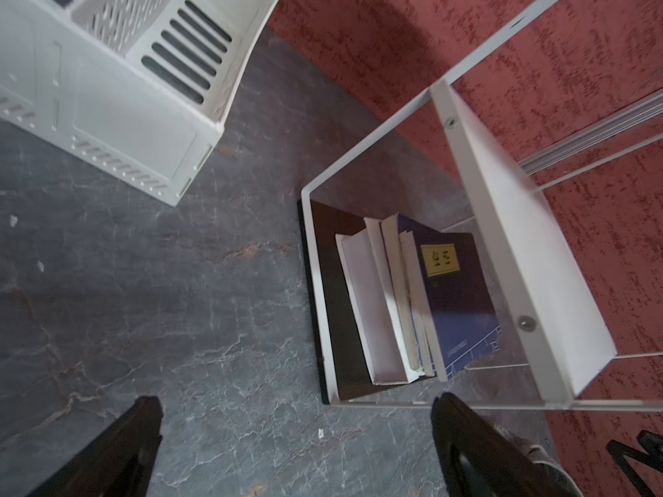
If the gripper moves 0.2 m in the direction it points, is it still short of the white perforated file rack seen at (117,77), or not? No
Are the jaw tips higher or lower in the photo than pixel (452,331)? In the photo, the jaw tips appear lower than pixel (452,331).
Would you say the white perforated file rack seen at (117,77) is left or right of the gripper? My answer: left.
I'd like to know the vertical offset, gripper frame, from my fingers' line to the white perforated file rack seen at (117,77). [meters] Approximately 0.096 m up.
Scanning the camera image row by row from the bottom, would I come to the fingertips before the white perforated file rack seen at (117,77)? Yes.
